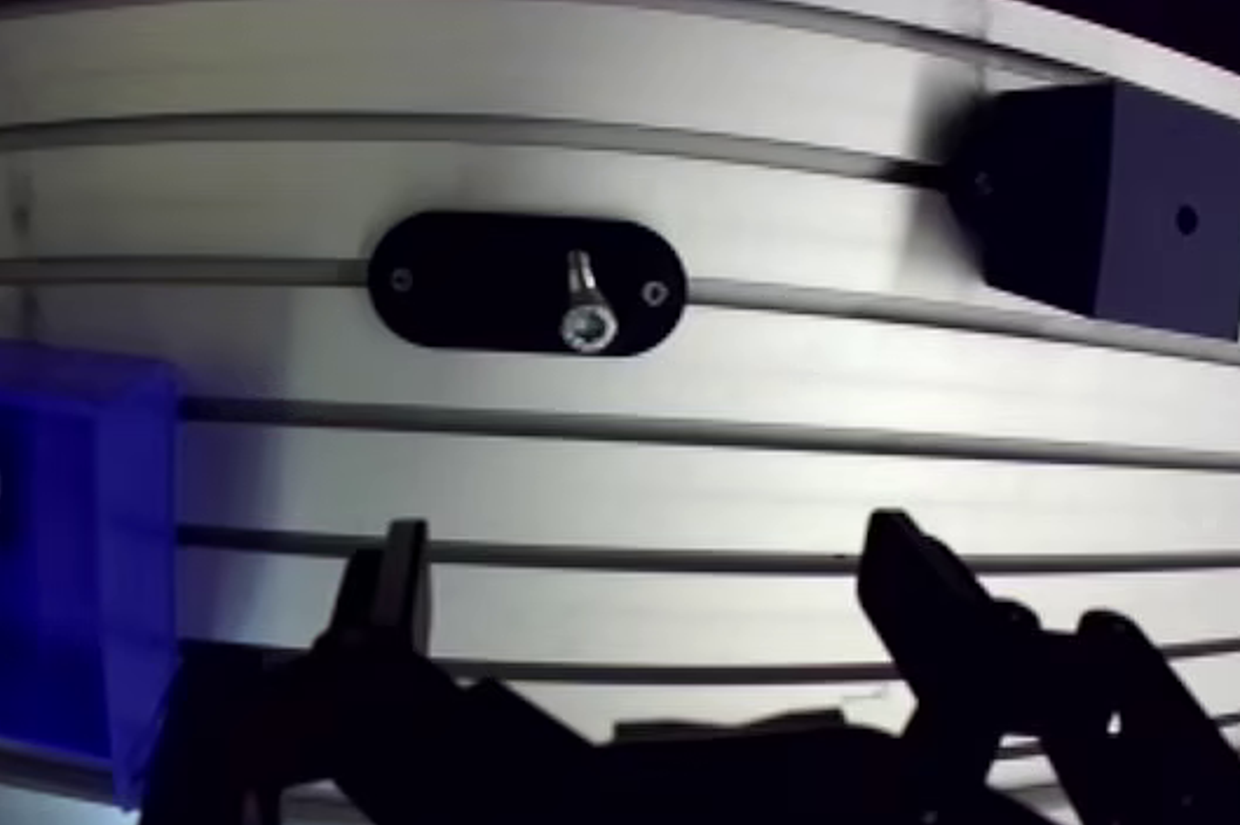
- Which side of the image would the silver bolt move toward on its way to the dark cube located at (1098, 198), the left or the right?
= right
- To end up at the black oval plate located at (439, 282), should the dark cube located at (1098, 198) be nudged left or right?
= left
- Is the black oval plate located at (439, 282) less broad than 10 centimeters? (Y/N)
= Y
